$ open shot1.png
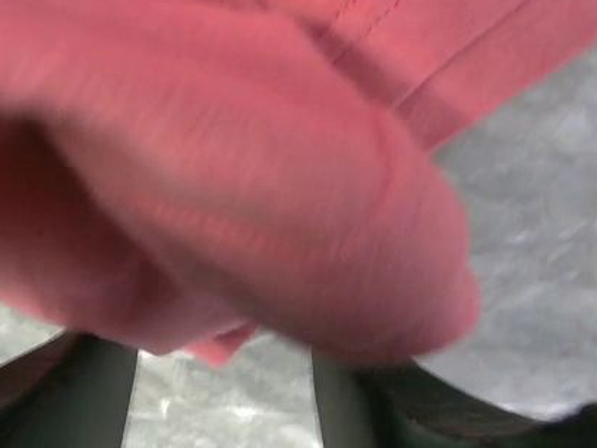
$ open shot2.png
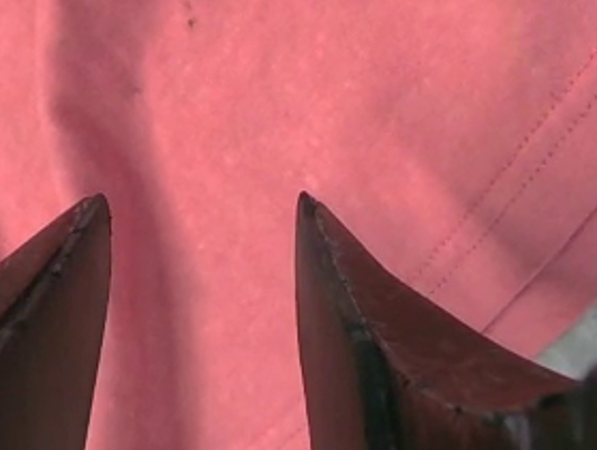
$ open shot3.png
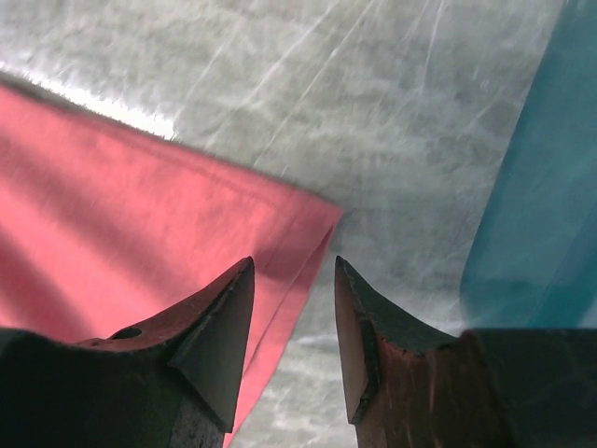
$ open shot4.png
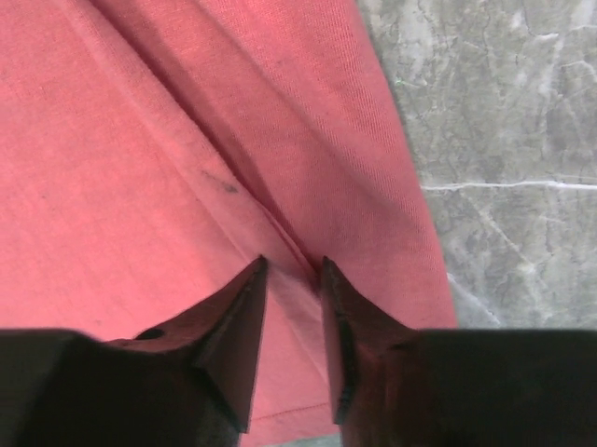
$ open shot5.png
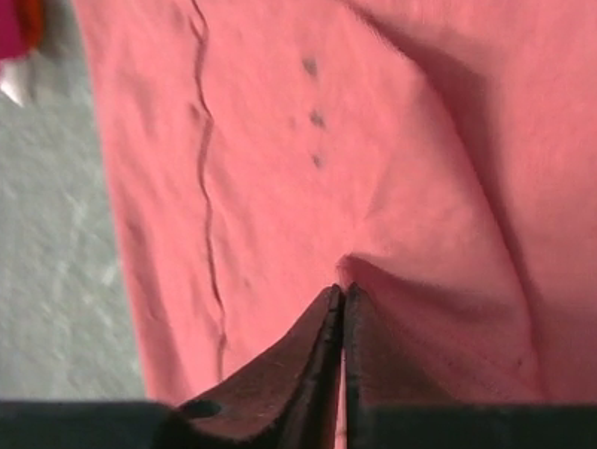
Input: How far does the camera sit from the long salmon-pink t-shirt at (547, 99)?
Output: Roughly 11.9 cm.
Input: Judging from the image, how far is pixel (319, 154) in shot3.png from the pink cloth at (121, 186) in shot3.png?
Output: My estimate is 7.8 cm.
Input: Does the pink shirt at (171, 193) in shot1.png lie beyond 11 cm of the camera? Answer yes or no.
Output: No
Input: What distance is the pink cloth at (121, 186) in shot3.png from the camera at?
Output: 14.1 cm or so.
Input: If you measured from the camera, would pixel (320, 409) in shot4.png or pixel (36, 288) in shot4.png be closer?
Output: It's pixel (36, 288) in shot4.png.
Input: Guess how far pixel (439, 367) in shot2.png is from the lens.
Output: Roughly 8.0 cm.
